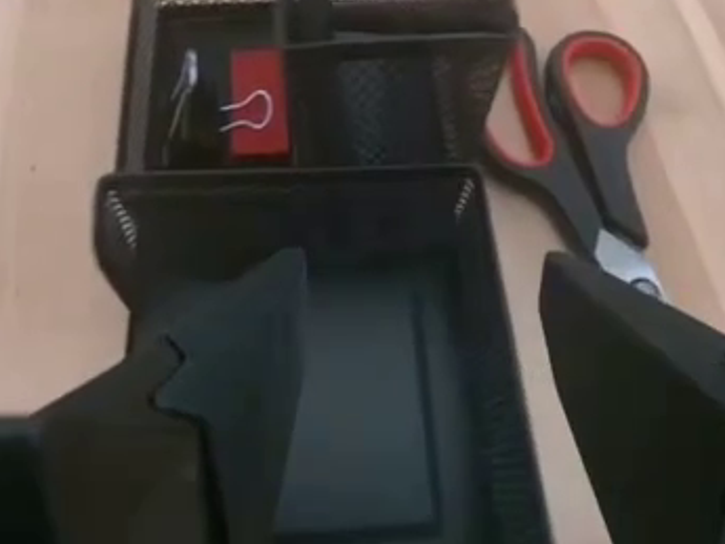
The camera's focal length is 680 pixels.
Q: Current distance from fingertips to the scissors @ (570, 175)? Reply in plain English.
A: 0.14 metres from the fingertips.
